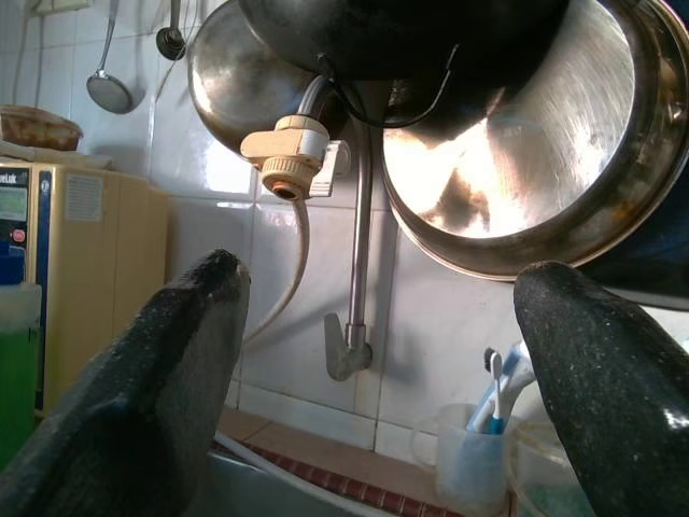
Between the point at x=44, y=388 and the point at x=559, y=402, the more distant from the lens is the point at x=44, y=388.
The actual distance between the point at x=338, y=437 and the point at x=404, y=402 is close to 95 millimetres.
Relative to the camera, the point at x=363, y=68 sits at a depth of 338 millimetres.
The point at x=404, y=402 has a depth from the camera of 483 millimetres.
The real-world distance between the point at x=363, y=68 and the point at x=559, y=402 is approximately 309 millimetres.
